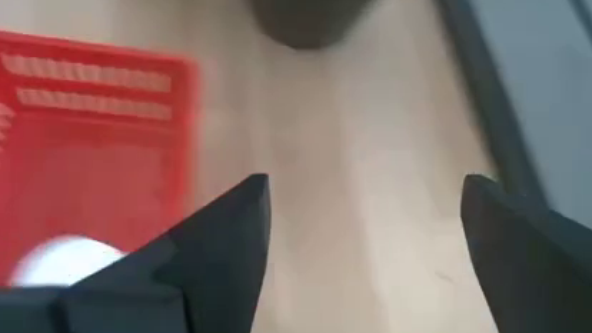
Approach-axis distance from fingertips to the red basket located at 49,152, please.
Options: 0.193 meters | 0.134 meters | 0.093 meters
0.134 meters
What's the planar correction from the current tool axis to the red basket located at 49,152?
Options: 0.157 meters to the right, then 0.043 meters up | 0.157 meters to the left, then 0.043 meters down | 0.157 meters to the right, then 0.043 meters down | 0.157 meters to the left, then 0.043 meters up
0.157 meters to the left, then 0.043 meters down
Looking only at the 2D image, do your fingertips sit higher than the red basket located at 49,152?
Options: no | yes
no
